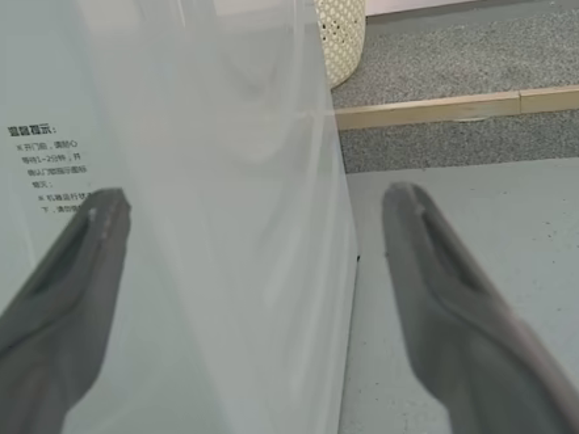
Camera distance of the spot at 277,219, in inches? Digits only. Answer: 19.2
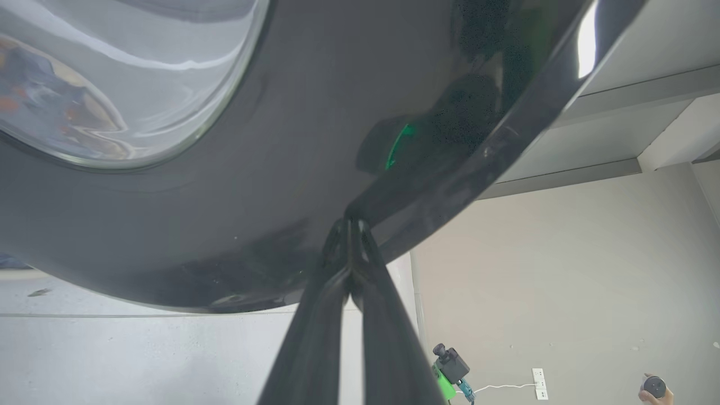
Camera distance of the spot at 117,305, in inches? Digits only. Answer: 20.3
